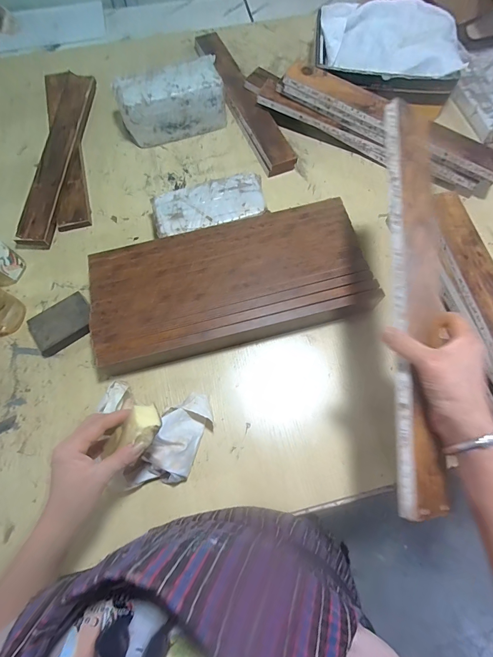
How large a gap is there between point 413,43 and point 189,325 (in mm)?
783

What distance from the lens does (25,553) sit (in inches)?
12.39

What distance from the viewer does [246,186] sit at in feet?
1.958

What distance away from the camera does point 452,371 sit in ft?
0.951

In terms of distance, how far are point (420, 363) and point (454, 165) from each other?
0.545 meters

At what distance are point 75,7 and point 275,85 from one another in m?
0.678

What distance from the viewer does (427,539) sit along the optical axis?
123.4 cm

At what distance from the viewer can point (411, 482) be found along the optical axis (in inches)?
12.05

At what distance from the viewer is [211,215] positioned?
57.6 cm

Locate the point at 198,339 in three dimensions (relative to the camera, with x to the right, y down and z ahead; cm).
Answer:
(-7.5, 1.7, 49.5)

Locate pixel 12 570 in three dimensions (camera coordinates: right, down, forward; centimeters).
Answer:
(-22.9, 23.6, 31.0)

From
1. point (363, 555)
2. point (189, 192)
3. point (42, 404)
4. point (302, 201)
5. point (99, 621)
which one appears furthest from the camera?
point (363, 555)

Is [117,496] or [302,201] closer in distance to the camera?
[117,496]

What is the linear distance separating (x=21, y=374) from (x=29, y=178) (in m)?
0.388

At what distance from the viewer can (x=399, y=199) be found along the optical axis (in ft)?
1.173

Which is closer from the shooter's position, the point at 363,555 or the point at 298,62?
the point at 298,62

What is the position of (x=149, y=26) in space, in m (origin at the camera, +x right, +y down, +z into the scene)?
(-0.272, -0.845, 0.885)

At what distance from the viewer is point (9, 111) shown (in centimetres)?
71.9

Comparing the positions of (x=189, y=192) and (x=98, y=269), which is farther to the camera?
(x=189, y=192)

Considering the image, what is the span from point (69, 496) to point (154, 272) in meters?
0.337

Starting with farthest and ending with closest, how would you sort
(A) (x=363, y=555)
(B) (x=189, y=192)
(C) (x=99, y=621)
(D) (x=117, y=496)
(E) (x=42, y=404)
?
(A) (x=363, y=555) → (B) (x=189, y=192) → (E) (x=42, y=404) → (D) (x=117, y=496) → (C) (x=99, y=621)

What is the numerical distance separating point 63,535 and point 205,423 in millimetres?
221

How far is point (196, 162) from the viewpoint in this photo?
70.0 cm
